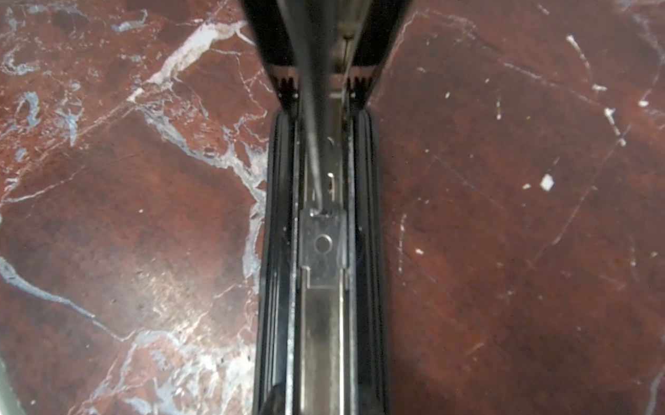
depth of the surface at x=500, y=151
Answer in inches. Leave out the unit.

5.0

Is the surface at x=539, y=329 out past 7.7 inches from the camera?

no

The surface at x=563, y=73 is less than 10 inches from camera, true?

yes

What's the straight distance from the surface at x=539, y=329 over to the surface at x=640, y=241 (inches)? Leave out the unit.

1.7

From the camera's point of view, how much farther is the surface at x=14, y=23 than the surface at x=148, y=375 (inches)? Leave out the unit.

1.4

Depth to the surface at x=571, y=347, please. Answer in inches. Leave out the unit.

4.4

